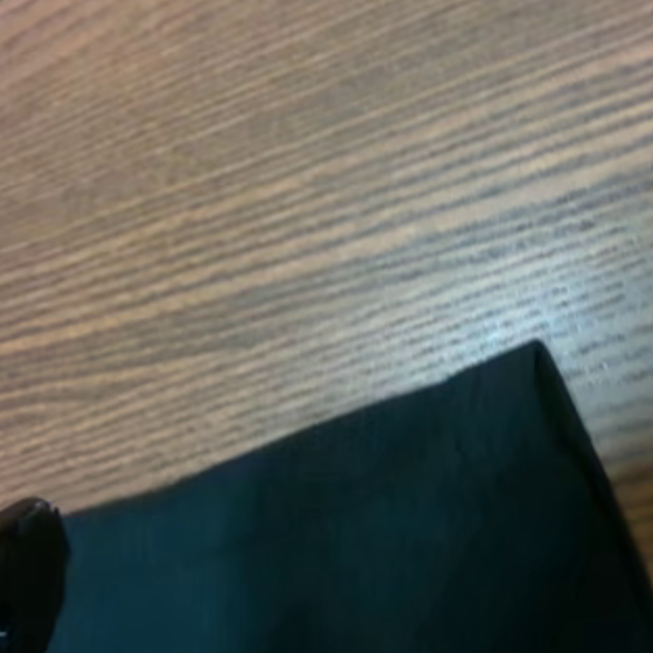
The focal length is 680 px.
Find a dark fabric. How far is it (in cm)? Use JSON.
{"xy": [410, 539], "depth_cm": 14.8}
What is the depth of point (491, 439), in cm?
14.8
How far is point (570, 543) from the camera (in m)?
0.139
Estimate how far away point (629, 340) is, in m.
0.144
